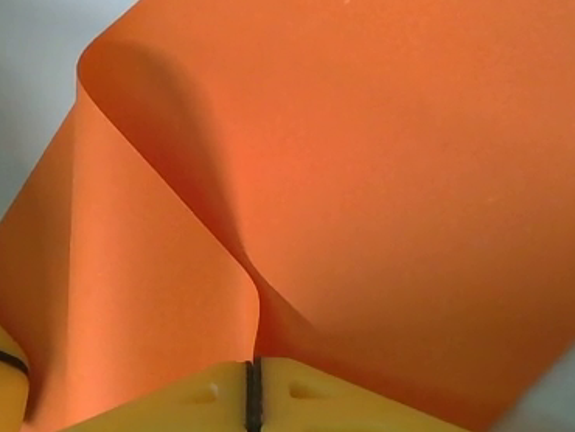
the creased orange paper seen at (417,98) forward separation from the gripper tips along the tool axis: 1.9 centimeters
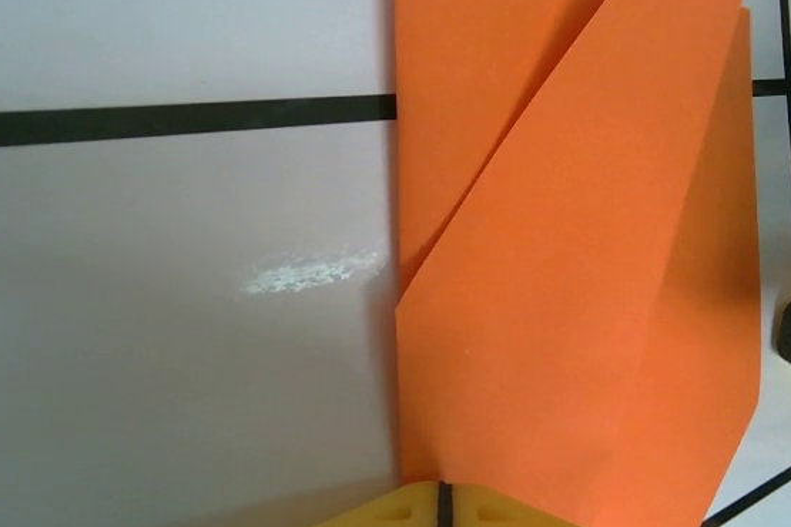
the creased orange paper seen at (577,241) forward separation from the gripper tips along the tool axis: 2.9 centimeters
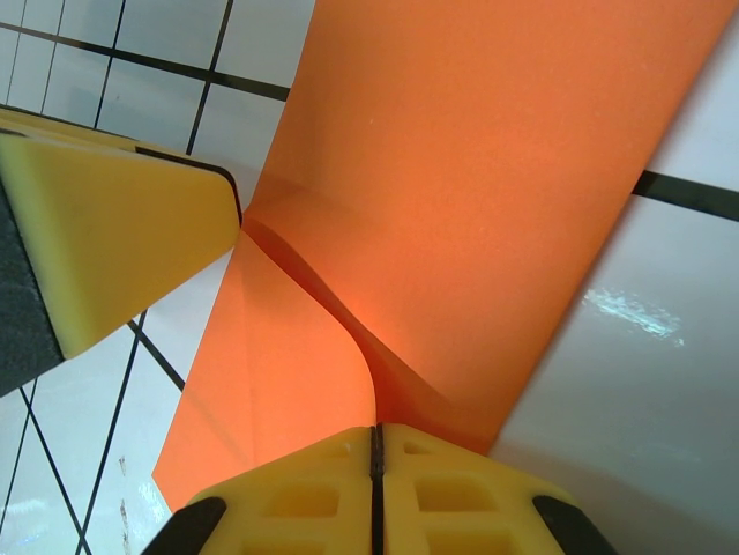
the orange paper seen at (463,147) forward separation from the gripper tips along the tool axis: 2.4 centimeters
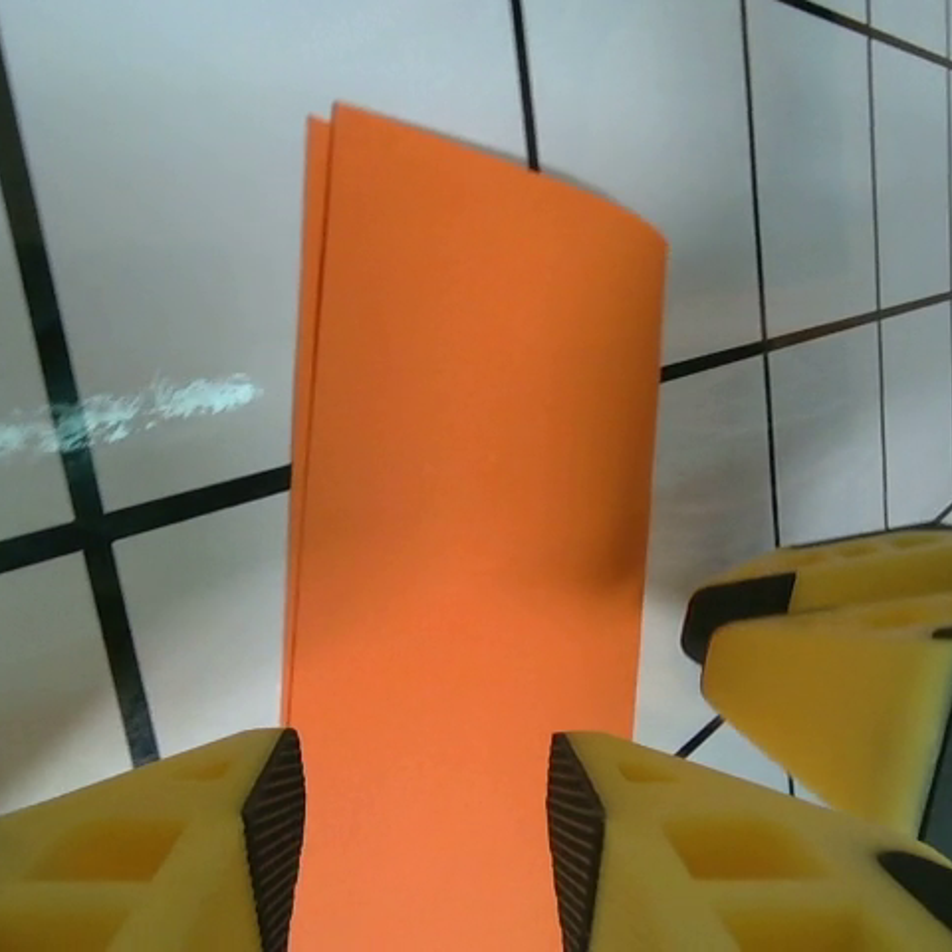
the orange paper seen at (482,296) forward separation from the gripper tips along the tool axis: 8.0 centimeters
